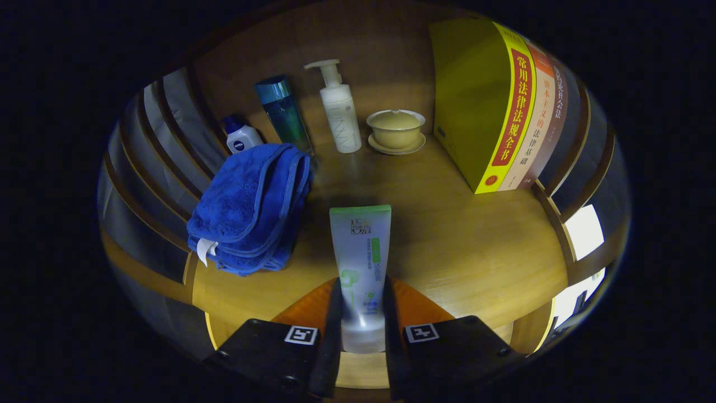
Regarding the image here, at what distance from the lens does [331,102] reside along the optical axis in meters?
0.244

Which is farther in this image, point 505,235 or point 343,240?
point 505,235

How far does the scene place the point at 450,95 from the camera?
0.222 m

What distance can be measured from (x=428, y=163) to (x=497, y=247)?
19.8 centimetres

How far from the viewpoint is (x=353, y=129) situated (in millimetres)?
308

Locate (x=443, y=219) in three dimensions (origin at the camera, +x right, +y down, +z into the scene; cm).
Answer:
(10.7, 1.6, 23.0)

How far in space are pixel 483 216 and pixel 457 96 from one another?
21.3cm

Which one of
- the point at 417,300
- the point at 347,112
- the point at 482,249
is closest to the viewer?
the point at 417,300

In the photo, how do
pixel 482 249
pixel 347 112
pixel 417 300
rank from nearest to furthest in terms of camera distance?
pixel 417 300 < pixel 482 249 < pixel 347 112

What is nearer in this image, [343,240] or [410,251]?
[343,240]

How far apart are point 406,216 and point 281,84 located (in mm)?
308

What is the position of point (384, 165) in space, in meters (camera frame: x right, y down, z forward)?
(0.037, -0.087, 0.313)

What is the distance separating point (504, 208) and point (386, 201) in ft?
0.618

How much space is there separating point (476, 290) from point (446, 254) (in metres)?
0.066

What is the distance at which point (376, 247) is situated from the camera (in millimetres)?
113

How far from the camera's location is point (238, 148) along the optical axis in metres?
0.290

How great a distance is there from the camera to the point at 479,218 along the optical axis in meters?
0.222

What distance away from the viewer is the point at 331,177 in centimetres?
30.9

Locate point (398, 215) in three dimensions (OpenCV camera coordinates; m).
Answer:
(0.047, 0.011, 0.244)

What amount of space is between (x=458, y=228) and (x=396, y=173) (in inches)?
5.60

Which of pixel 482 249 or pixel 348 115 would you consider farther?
pixel 348 115

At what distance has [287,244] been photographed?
21.6 cm

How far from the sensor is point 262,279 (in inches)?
7.83
